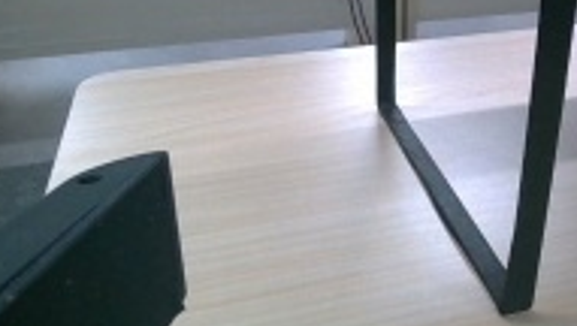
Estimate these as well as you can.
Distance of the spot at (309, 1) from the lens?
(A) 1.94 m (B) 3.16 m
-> (A)
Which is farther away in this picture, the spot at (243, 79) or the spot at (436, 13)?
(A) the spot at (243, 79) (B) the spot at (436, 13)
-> (B)
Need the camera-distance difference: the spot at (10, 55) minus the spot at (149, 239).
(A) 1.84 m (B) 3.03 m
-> (A)
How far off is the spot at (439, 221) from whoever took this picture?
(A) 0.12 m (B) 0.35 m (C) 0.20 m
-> (B)
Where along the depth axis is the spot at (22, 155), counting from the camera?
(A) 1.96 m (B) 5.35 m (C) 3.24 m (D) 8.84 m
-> (A)
